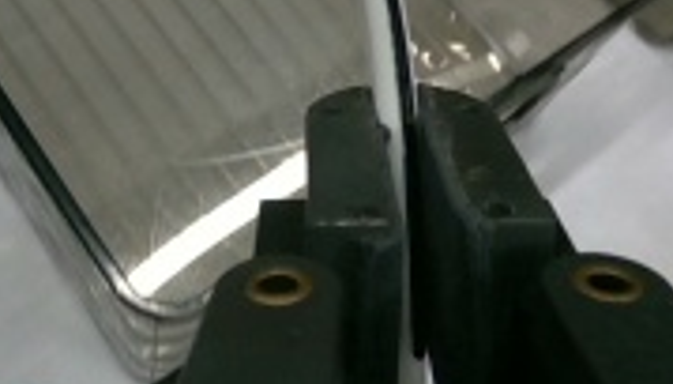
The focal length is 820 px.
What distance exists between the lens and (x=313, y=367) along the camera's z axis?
63mm

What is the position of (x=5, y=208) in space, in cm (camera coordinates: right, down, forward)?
(-8.7, 0.4, 21.4)

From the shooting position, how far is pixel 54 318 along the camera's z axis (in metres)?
0.21

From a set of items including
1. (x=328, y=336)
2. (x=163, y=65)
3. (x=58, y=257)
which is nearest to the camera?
(x=328, y=336)

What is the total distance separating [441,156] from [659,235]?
0.19 metres

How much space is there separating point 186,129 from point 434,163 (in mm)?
152

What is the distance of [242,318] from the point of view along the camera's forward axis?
0.07 meters

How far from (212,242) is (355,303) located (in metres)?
0.15

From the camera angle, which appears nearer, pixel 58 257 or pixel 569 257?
pixel 569 257

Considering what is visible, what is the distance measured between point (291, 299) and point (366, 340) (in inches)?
0.48

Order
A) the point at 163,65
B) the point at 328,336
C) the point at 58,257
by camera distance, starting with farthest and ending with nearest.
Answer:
the point at 163,65 → the point at 58,257 → the point at 328,336

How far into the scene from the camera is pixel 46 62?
231 mm

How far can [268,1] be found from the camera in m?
0.25

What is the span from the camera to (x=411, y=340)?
92mm

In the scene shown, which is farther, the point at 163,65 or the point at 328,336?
the point at 163,65

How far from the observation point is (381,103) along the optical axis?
101 millimetres

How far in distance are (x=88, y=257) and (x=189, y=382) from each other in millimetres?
84

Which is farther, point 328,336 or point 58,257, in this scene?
point 58,257

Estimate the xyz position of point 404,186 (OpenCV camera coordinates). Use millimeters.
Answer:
(8, -1, 96)

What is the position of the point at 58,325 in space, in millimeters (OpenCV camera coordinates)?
(-69, 33, 207)

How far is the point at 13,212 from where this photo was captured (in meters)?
0.21

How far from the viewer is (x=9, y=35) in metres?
0.23

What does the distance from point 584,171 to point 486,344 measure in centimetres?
19.2
